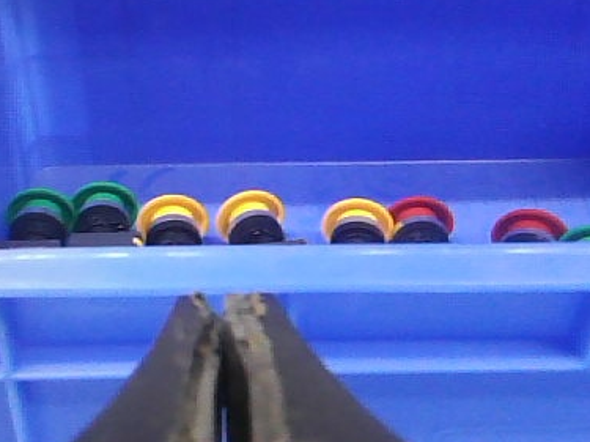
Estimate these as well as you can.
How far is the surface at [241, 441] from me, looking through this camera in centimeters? 10.1
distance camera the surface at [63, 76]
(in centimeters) 45.1
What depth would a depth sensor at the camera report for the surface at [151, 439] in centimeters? 7.4
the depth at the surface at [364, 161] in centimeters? 51.1
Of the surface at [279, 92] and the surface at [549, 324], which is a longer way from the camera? surface at [279, 92]
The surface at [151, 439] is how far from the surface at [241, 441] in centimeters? 2.8
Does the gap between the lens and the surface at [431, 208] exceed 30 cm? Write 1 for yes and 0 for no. 1
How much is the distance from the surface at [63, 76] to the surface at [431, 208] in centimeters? 22.7
